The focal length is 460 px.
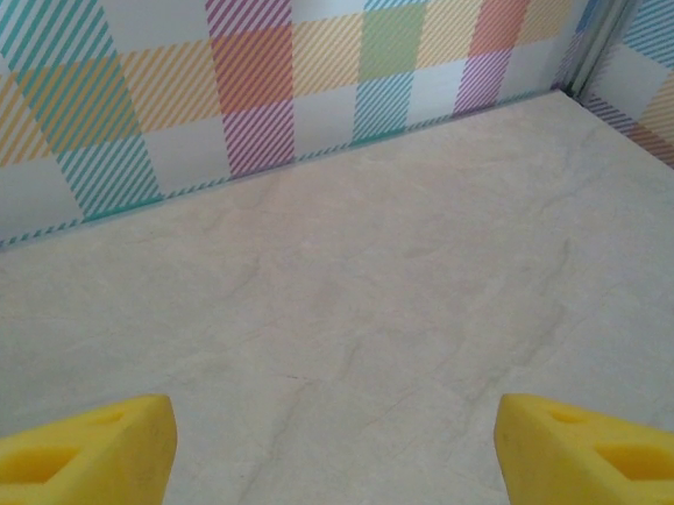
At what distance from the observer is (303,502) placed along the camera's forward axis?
33.9cm

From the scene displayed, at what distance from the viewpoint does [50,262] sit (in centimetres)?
46.1

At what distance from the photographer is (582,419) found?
0.254 ft

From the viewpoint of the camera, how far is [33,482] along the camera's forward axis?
0.234ft

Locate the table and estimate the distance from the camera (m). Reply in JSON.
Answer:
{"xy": [350, 291], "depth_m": 0.461}

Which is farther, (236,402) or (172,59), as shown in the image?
(172,59)

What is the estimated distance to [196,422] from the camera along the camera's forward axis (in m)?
0.370

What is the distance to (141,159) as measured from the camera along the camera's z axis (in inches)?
19.69

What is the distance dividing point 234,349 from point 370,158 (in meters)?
0.311

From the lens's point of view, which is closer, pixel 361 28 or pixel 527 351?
pixel 527 351

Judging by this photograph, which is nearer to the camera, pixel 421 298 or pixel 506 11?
pixel 421 298

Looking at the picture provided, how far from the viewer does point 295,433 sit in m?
0.370

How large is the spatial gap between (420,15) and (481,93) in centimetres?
19.9

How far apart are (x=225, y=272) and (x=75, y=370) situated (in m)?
0.158

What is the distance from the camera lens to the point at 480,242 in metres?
0.515

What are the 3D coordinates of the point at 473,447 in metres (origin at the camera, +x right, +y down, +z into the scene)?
(0.110, 0.158, 0.372)

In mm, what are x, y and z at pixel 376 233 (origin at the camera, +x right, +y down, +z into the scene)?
(44, -22, 514)

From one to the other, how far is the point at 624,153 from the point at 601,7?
0.750 ft
